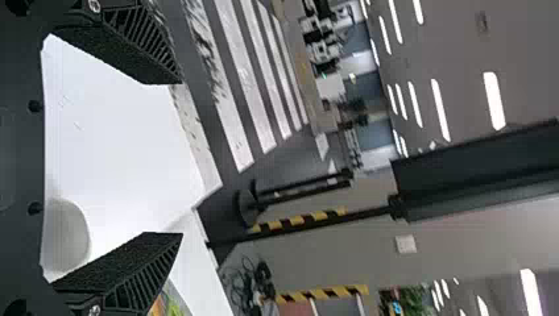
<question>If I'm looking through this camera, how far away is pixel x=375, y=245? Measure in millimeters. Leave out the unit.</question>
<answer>2162</answer>
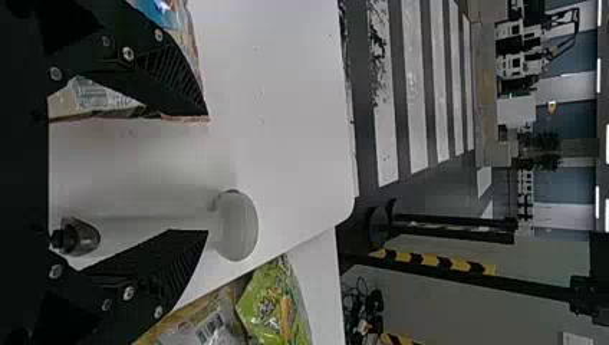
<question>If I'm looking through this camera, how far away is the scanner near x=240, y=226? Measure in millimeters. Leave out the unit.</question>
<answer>279</answer>
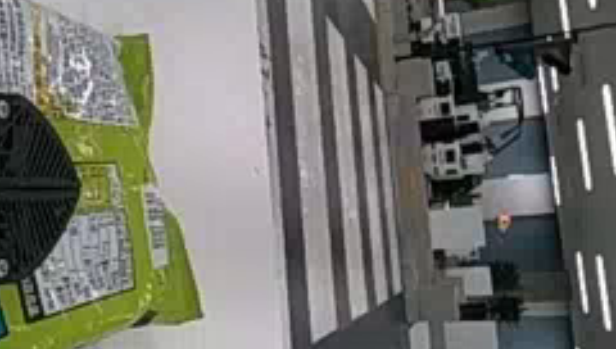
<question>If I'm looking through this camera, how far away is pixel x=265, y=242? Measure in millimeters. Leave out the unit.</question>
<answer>532</answer>
